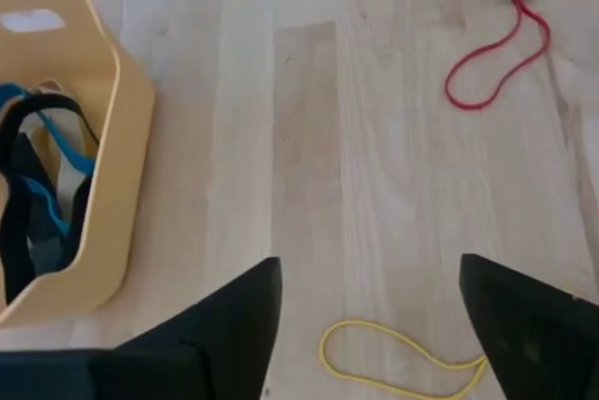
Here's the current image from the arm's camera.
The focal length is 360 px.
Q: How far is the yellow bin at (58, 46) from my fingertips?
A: Approx. 28.7 cm.
